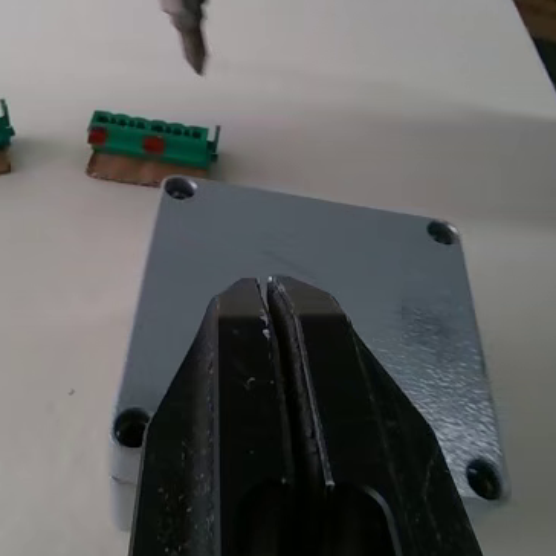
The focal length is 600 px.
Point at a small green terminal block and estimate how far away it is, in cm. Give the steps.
Location: (161, 141)
Edge pixels: (89, 130), (216, 149)
Size in pixels = √((216 − 89)² + (149 − 130)²) = 128 px
Physical size ≈ 4.8 cm
Distance from the camera = focal length × physical size ÷ size in pixels = 600 × 4.8 ÷ 128 = 22.5 cm
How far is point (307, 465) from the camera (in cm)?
6.1
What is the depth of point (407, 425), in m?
0.065
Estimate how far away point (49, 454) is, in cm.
16.5
